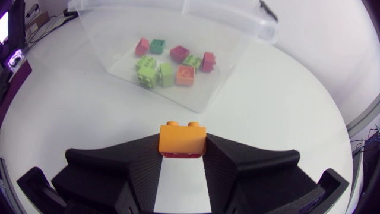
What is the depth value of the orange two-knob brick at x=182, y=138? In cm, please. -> I'd estimate 9.1 centimeters.
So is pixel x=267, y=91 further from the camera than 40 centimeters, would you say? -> No
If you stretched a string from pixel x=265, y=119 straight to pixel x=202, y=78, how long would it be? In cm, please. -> Roughly 17.9 centimeters in a straight line.
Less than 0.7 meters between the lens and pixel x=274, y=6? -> Yes
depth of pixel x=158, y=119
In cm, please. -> Close to 21.4 centimeters.
